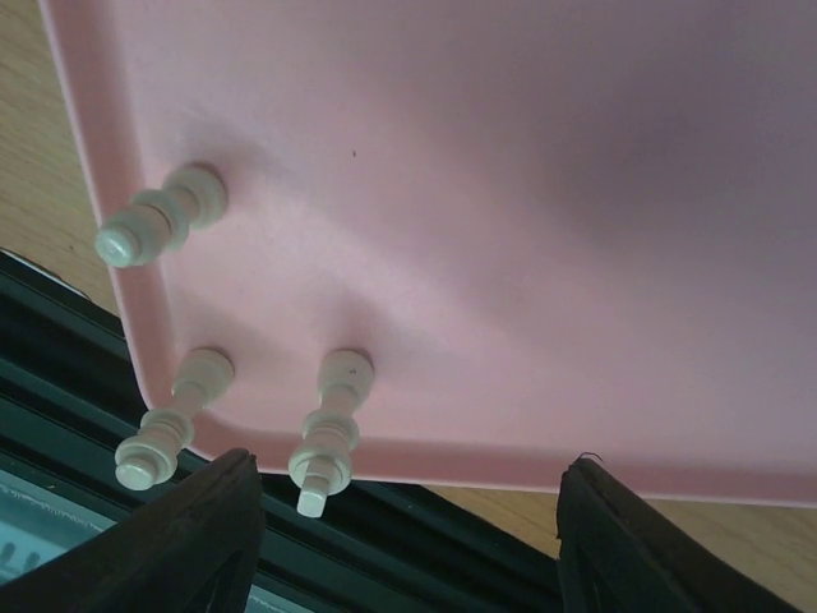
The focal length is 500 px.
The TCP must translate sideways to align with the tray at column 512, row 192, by 2.6 centimeters to the right.
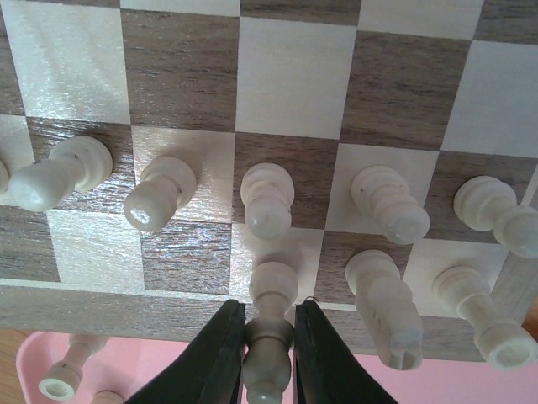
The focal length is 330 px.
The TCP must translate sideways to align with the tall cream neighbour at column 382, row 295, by 3.0 centimeters to the right.
